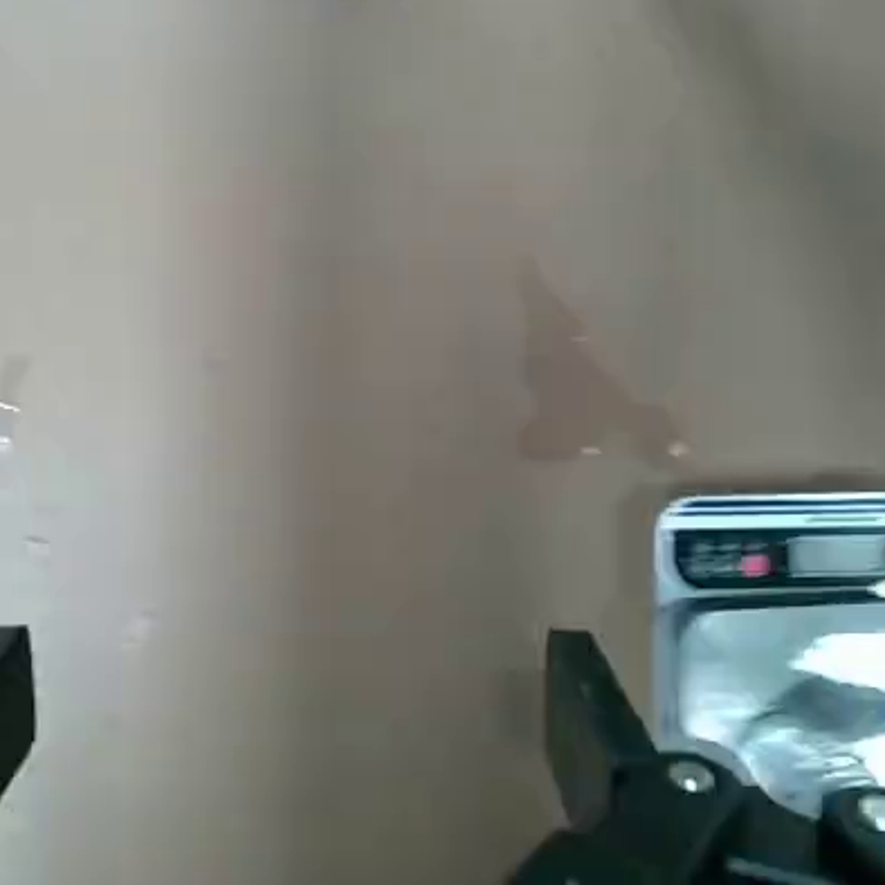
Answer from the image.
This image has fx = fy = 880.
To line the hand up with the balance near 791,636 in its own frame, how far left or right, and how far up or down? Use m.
0.243 m to the right, 0.135 m down.

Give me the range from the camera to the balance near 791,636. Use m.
0.459 m.

